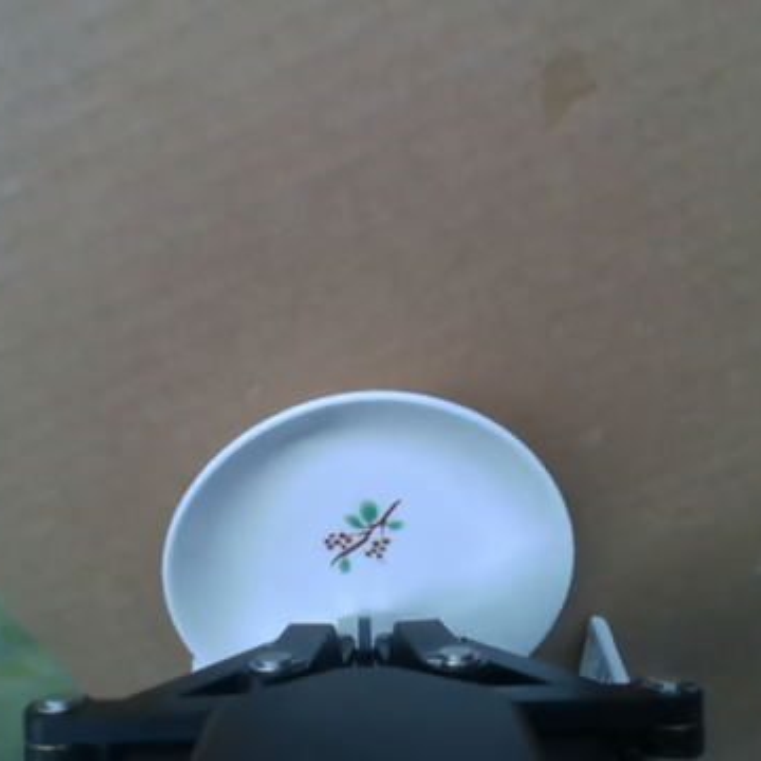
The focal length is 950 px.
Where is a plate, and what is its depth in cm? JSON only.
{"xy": [373, 510], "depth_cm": 22.9}
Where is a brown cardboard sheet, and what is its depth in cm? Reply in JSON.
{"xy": [102, 223], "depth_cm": 21.2}
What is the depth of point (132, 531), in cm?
25.2
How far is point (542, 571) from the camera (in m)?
0.229
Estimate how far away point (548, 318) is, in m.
0.230
